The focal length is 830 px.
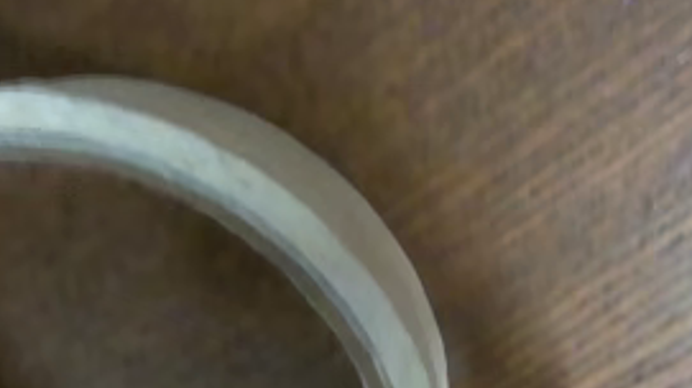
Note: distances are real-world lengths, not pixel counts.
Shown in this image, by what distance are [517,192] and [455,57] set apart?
0.75 inches

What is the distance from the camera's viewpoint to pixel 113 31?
10.8 centimetres

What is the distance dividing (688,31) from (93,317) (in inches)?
3.41

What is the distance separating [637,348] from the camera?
4.28 inches

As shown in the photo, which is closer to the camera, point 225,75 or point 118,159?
point 118,159

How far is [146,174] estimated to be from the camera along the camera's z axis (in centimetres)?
8.6

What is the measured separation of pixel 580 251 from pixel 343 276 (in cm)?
3.8

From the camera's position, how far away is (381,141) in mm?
107

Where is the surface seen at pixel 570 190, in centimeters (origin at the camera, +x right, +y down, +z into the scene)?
(2.9, 0.0, 10.6)

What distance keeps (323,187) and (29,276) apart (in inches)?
1.84

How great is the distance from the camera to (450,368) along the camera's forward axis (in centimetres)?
11.2

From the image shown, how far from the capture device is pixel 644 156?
4.09 inches

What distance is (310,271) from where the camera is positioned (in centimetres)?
8.5

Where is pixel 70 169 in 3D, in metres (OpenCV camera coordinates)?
(-0.036, -0.003, 0.112)

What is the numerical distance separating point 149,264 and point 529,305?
5.2cm

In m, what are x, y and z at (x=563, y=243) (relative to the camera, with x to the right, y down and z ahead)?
(0.029, 0.007, 0.107)

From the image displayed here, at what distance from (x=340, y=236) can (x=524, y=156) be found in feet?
0.104

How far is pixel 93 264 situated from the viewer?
0.376 ft

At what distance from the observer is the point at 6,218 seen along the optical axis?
0.375 feet

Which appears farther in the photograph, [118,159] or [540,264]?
[540,264]
